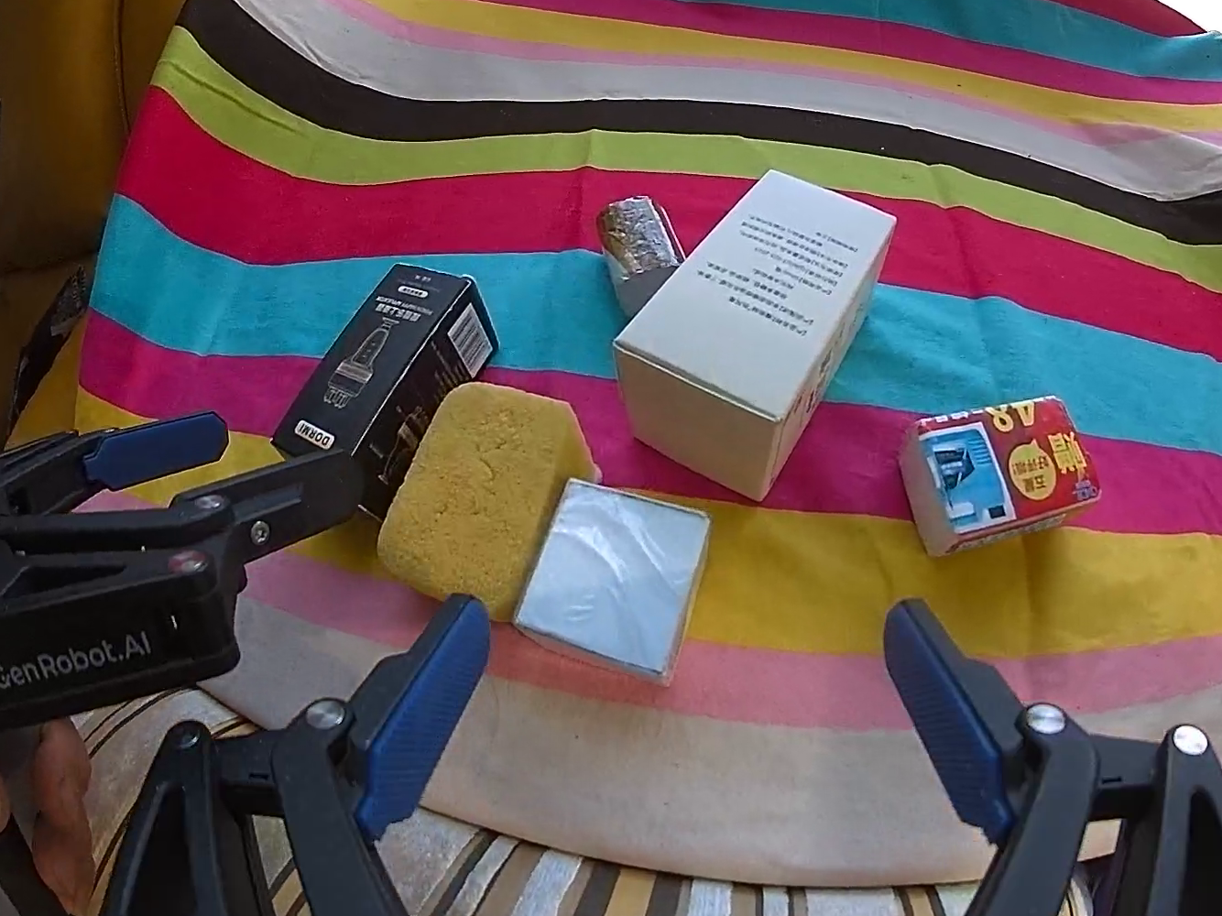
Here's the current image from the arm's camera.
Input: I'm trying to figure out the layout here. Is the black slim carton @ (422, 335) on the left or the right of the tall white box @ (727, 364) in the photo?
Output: left
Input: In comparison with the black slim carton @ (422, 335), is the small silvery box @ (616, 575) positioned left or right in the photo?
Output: right
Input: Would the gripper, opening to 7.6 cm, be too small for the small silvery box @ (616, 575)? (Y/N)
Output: N
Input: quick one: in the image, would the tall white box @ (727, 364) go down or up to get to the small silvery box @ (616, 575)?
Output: down
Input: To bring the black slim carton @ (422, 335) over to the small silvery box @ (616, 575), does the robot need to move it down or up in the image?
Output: down
